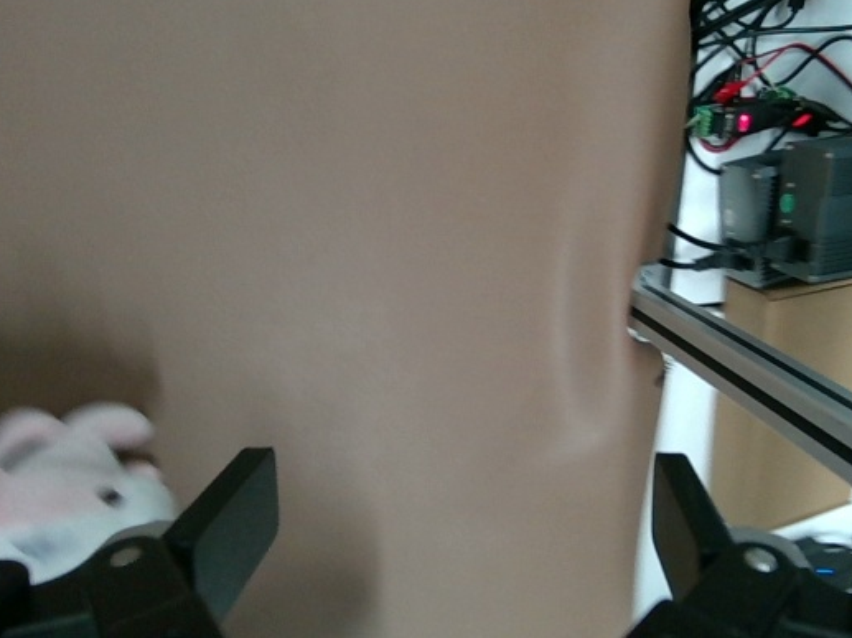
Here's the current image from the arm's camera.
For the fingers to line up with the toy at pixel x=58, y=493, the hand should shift 0.254 meters to the left.
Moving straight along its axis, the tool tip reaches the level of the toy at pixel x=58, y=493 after 0.200 meters.
